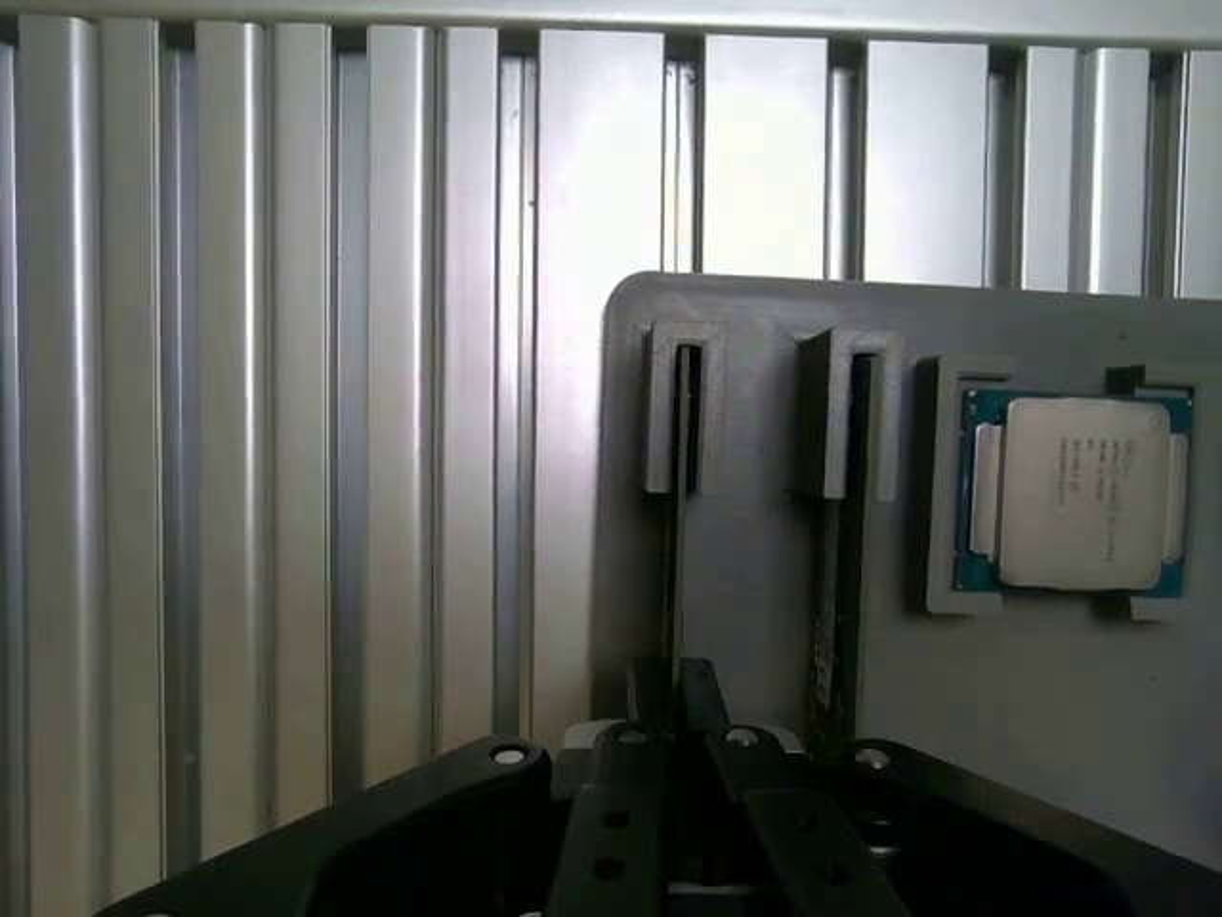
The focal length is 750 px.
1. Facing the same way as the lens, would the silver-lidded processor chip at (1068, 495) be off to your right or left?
Right.
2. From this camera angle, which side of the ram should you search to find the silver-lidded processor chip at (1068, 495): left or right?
Right.
